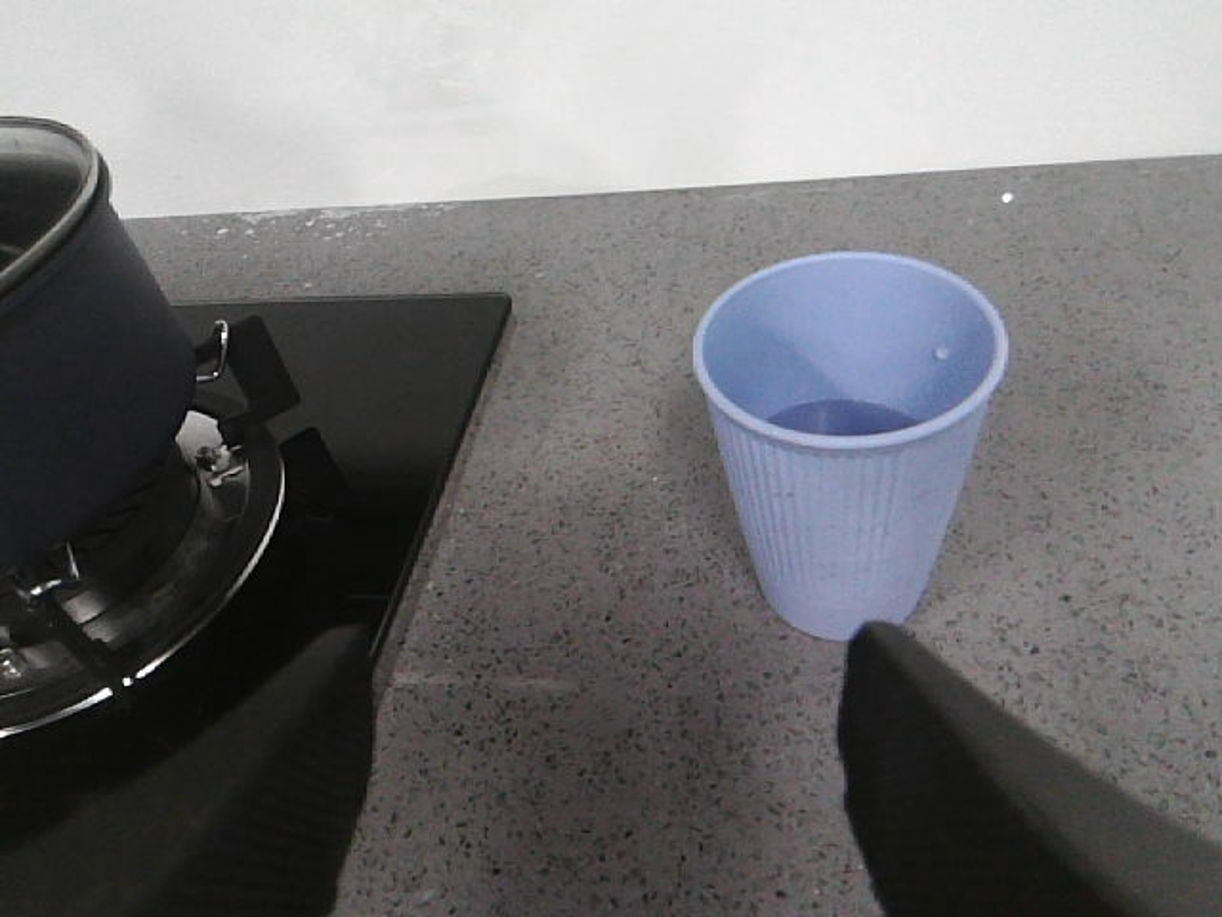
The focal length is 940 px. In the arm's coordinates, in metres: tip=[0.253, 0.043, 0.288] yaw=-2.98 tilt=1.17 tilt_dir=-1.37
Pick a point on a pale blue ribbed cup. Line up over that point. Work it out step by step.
Pale blue ribbed cup: pixel (850, 440)
Spot straight below the gripper: below the picture
Offset right in the picture ≈ 0.049 m
Offset up in the picture ≈ 0.103 m
Picture right, in the arm's axes = (cos(yaw), sin(yaw)) = (cos(-2.98), sin(-2.98)) = (-0.987, -0.161)
Picture up, in the arm's axes = (-sin(yaw), cos(yaw)) = (0.161, -0.987)
Move = offset right * picture right + offset up * picture up = 0.049 * (-0.987, -0.161) + 0.103 * (0.161, -0.987) = (-0.032, -0.110) m
Target = tip + move = (0.253, 0.043) + (-0.032, -0.110) = (0.221, -0.067) m
Distance to move = sqrt((-0.032)^2 + (-0.110)^2) = 0.115 m
Lined up before the move (within 0.02 m)? 0.115 >= 0.02, so no
